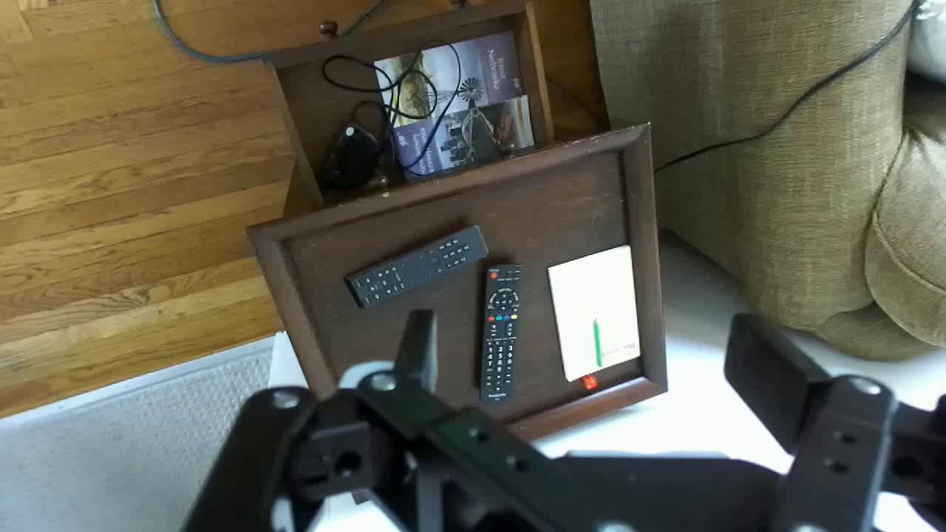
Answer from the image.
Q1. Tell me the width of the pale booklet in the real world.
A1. Something like 0.12 m.

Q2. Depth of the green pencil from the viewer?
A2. About 0.80 m from the camera.

